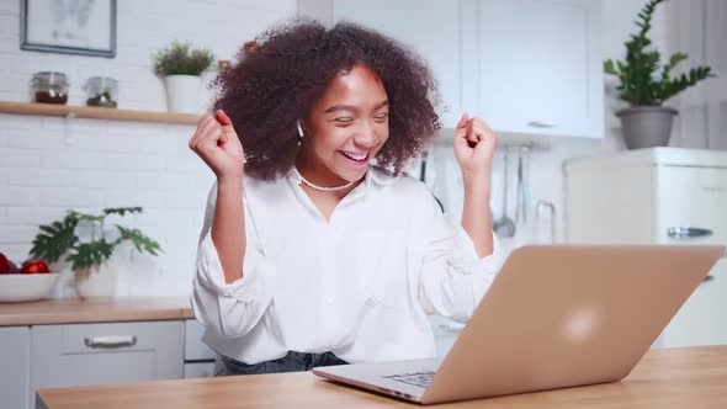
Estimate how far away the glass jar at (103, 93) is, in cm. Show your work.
Opposite edges: (83, 87), (118, 87)
Physical span ≈ 13.0 cm
Span in the image = 118 - 83 = 35 px
Focal length ≈ 790 px
Depth = focal length × physical span / span in the image = 790 × 13.0 / 35 = 293.4 cm
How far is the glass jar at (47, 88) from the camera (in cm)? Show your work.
Opposite edges: (30, 87), (68, 87)
Physical span ≈ 14.0 cm
Span in the image = 68 - 30 = 38 px
Depth = focal length × physical span / span in the image = 790 × 14.0 / 38 = 291.1 cm
